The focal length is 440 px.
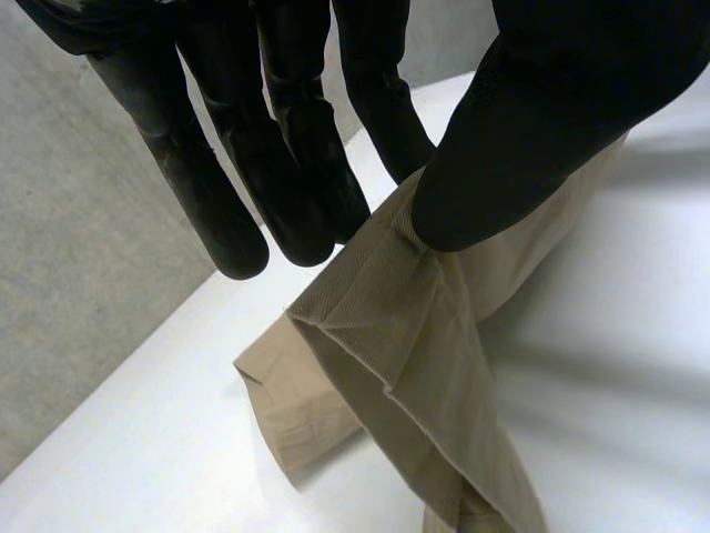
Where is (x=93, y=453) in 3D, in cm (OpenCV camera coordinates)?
(-39.7, 27.8, 65.3)

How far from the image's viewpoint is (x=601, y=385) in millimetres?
311

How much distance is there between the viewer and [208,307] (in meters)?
0.810

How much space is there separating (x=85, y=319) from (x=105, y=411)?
0.176 meters

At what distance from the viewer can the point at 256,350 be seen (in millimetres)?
588

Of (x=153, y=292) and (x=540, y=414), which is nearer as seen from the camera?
(x=540, y=414)

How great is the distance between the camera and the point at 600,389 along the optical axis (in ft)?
1.015

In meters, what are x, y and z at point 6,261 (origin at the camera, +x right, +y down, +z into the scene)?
(-0.575, -0.014, 0.709)

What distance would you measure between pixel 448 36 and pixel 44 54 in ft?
3.268

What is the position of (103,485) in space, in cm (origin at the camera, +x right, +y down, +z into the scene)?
(-34.1, 29.2, 58.4)

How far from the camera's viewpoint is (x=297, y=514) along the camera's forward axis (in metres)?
0.392

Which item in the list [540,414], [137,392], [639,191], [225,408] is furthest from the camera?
[137,392]

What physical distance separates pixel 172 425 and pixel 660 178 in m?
0.646

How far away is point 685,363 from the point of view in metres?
0.289

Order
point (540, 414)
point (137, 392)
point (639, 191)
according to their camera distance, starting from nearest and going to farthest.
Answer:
point (540, 414)
point (639, 191)
point (137, 392)

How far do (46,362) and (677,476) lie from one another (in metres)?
0.890

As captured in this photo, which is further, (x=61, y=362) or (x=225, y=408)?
(x=61, y=362)

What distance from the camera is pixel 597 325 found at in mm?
344

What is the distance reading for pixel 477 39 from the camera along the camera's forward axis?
4.326 ft

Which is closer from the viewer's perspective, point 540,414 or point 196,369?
point 540,414

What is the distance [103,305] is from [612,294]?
2.667 feet

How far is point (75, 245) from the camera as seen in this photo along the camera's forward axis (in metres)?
0.764

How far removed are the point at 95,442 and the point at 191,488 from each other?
0.929ft
